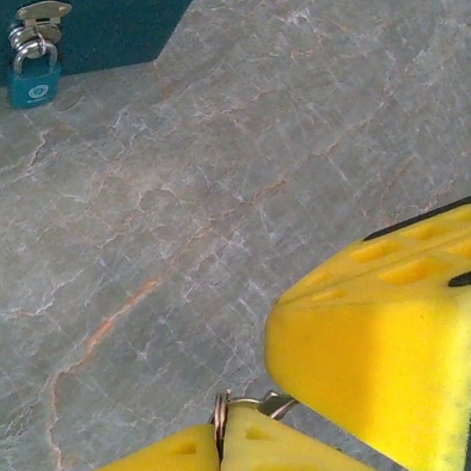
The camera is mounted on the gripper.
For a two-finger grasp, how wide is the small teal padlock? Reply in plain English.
The small teal padlock is approximately 24 mm in width.
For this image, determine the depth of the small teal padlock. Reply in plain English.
Looking through the camera, the small teal padlock is about 222 mm away.
